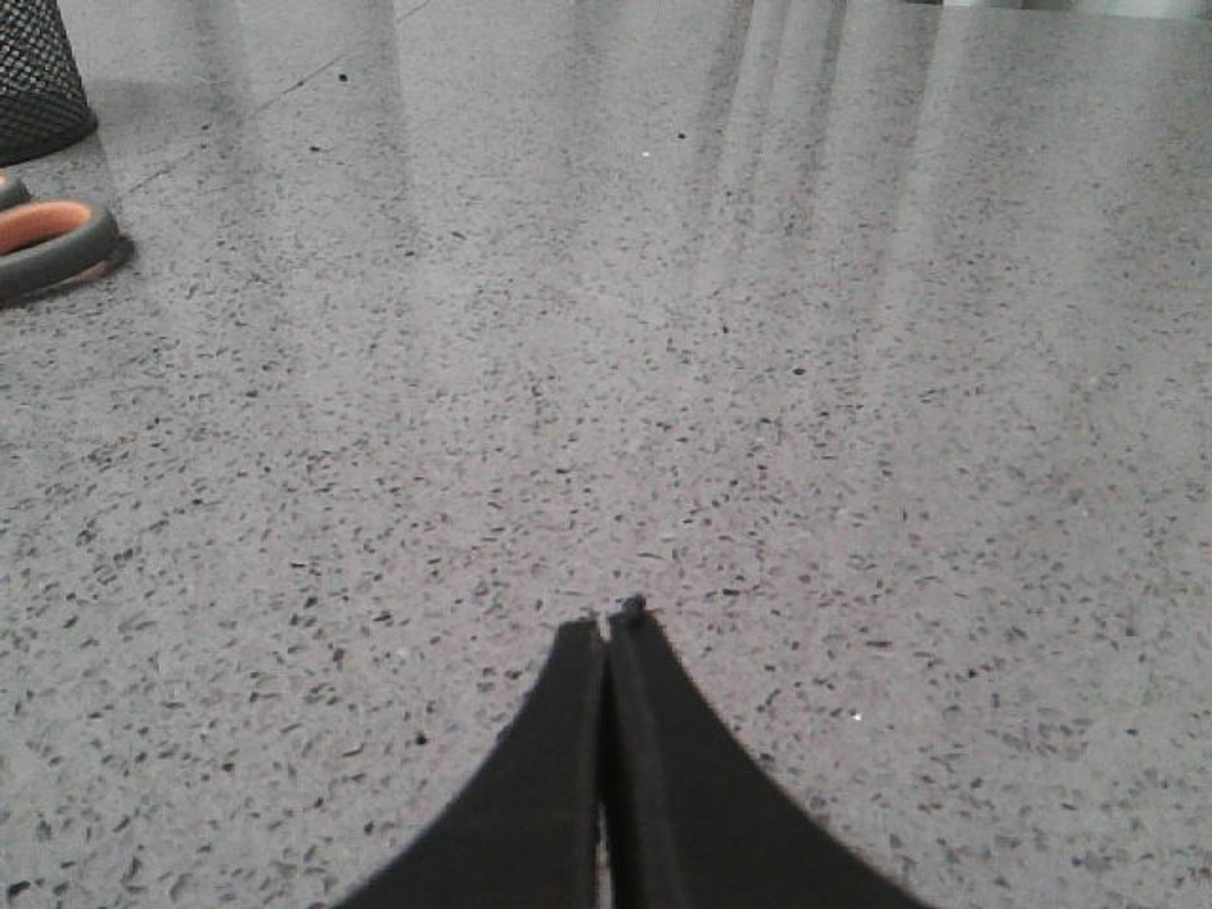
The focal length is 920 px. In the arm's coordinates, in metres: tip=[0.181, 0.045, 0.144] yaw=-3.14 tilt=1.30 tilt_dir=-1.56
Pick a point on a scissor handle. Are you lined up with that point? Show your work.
Scissor handle: at (57, 241)
Spot straight below the gripper: (627, 851)
Offset right in the picture: about -0.160 m
Offset up in the picture: about 0.180 m
Picture right, in the arm's axes = (cos(yaw), sin(yaw)) = (cos(-3.14), sin(-3.14)) = (-1.000, -0.002)
Picture up, in the arm's axes = (-sin(yaw), cos(yaw)) = (0.002, -1.000)
Move = offset right * picture right + offset up * picture up = -0.160 * (-1.000, -0.002) + 0.180 * (0.002, -1.000) = (0.160, -0.180) m
Goal = tip + move = (0.181, 0.045) + (0.160, -0.180) = (0.341, -0.135) m
Distance to move = sqrt(0.160^2 + (-0.180)^2) = 0.241 m
Lined up (within 0.02 m)? 0.241 >= 0.02, so no
